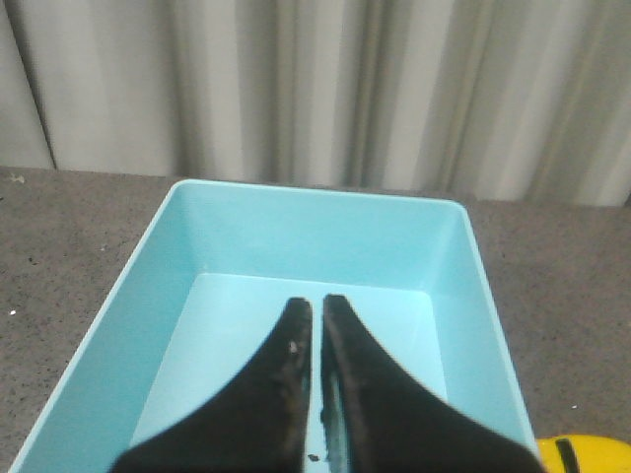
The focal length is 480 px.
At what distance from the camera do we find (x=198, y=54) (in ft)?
1.687

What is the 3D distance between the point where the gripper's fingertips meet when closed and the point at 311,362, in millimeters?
28

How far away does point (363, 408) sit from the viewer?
0.065 metres

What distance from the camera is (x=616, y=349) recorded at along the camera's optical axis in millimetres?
428

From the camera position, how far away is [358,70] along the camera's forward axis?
517 millimetres

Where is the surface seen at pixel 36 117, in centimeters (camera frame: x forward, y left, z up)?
(54.3, 30.9, 11.0)

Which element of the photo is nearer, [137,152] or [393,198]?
[393,198]

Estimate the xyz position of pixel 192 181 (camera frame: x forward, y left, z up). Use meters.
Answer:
(0.394, 0.100, 0.029)

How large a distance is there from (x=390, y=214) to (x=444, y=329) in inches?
3.99

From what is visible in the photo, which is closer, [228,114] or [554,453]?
[554,453]

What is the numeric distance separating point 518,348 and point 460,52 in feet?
0.978

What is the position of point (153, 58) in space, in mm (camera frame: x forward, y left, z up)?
(506, 168, 164)

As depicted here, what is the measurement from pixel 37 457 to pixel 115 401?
0.076 metres

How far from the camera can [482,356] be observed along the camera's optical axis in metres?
0.302

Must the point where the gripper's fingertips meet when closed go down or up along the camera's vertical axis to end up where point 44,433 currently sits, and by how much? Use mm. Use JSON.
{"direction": "down", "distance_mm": 68}

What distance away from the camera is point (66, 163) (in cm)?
57.8

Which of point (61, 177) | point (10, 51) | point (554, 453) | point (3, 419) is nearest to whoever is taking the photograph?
point (554, 453)

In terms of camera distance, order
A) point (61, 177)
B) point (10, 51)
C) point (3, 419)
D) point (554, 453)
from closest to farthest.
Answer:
point (554, 453)
point (3, 419)
point (10, 51)
point (61, 177)

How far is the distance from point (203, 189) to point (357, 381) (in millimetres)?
339

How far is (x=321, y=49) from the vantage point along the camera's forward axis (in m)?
0.502

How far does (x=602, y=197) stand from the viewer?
0.599 metres

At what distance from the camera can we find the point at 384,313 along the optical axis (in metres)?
0.425

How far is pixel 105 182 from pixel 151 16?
7.65 inches

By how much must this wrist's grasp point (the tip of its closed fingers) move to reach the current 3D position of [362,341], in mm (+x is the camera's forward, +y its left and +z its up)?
(-28, -9, 11)

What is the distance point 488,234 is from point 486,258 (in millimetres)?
45

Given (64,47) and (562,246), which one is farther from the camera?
(562,246)

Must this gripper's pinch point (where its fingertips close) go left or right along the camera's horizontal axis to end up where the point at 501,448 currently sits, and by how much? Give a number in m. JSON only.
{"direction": "right", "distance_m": 0.021}
